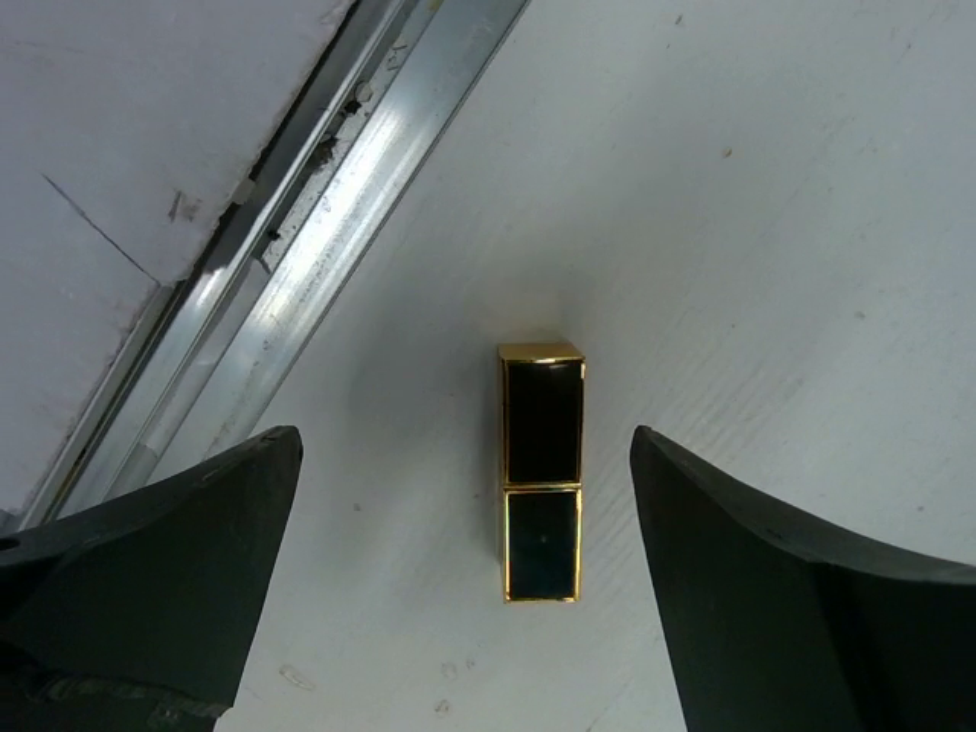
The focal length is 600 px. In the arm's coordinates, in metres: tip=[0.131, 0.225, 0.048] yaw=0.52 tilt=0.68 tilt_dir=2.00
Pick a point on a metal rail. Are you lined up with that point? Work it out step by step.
Metal rail: at (328, 214)
Spot straight below the gripper: (459, 404)
Offset right in the picture ≈ -0.037 m
Offset up in the picture ≈ 0.057 m
Picture right, in the arm's axes = (cos(yaw), sin(yaw)) = (cos(0.52), sin(0.52)) = (0.868, 0.497)
Picture up, in the arm's axes = (-sin(yaw), cos(yaw)) = (-0.497, 0.868)
Move = offset right * picture right + offset up * picture up = -0.037 * (0.868, 0.497) + 0.057 * (-0.497, 0.868) = (-0.060, 0.031) m
Goal = tip + move = (0.131, 0.225) + (-0.060, 0.031) = (0.071, 0.256) m
Distance to move = sqrt((-0.060)^2 + 0.031^2) = 0.068 m
Lined up (within 0.02 m)? 0.068 >= 0.02, so no
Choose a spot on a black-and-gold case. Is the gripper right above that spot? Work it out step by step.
Black-and-gold case: at (542, 473)
Spot straight below the gripper: (459, 404)
Offset right in the picture ≈ 0.023 m
Offset up in the picture ≈ -0.014 m
Picture right, in the arm's axes = (cos(yaw), sin(yaw)) = (cos(0.52), sin(0.52)) = (0.868, 0.497)
Picture up, in the arm's axes = (-sin(yaw), cos(yaw)) = (-0.497, 0.868)
Move = offset right * picture right + offset up * picture up = 0.023 * (0.868, 0.497) + (-0.014) * (-0.497, 0.868) = (0.027, -0.001) m
Goal = tip + move = (0.131, 0.225) + (0.027, -0.001) = (0.158, 0.224) m
Distance to move = sqrt(0.027^2 + (-0.001)^2) = 0.027 m
Lined up (within 0.02 m)? 0.027 >= 0.02, so no
